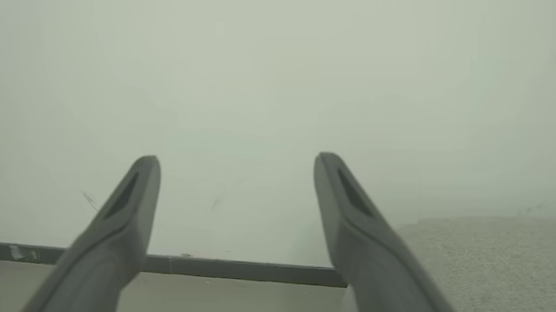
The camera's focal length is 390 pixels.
the spot at pixel <95, 284> depth value - 73mm.
the spot at pixel <468, 138> to the spot at pixel <377, 189> dist - 171mm.
the spot at pixel <95, 284>–the spot at pixel <555, 42> distance - 749mm.
Euclidean the spot at pixel <125, 59>–the spot at pixel <464, 237> - 578mm.
estimated depth of the spot at pixel <62, 212> - 805mm.
distance camera to the spot at pixel <377, 189> - 762mm.
the spot at pixel <464, 237> depth from viewpoint - 442mm.
